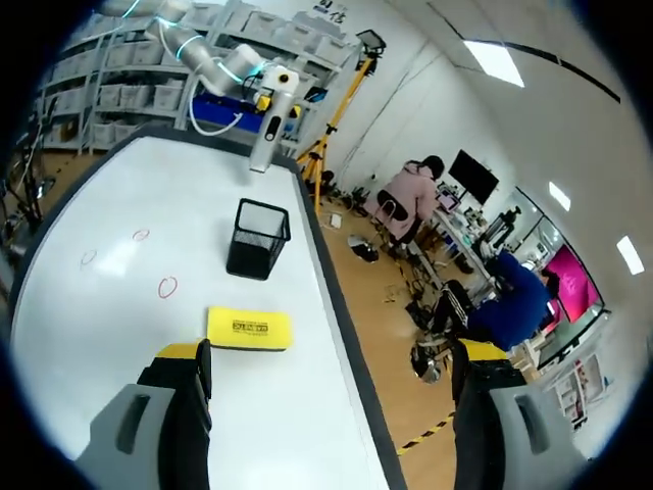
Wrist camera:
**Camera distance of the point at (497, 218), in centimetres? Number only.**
310.6

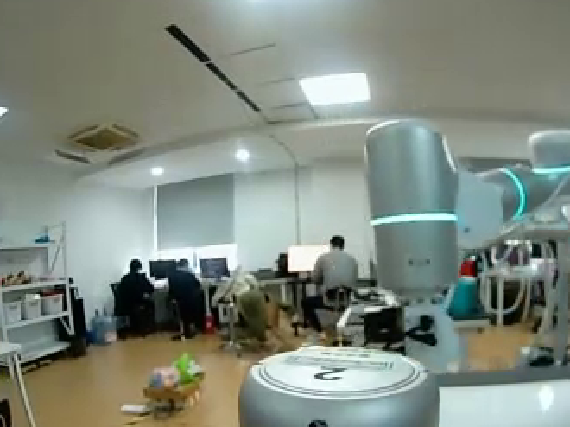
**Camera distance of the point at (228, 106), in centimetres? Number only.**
370.4

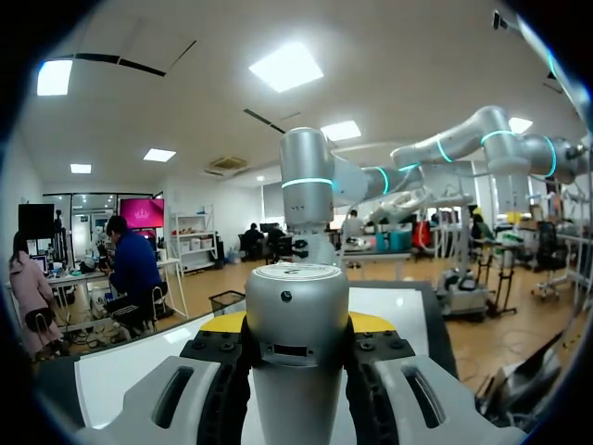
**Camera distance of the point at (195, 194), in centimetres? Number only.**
474.4

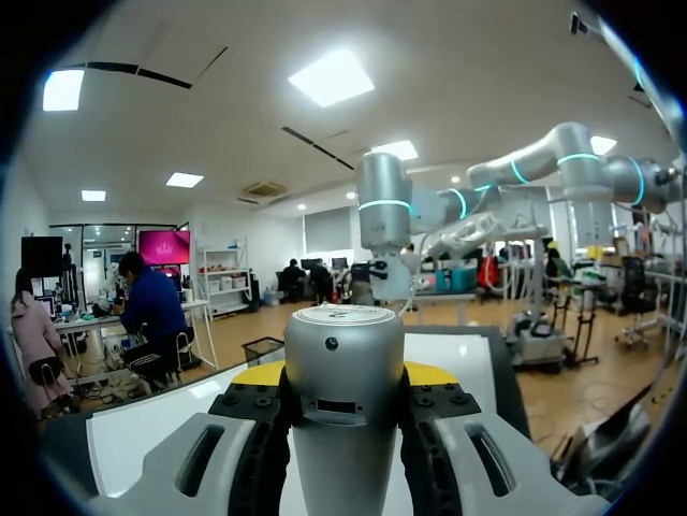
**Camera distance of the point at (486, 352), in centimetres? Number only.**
49.4

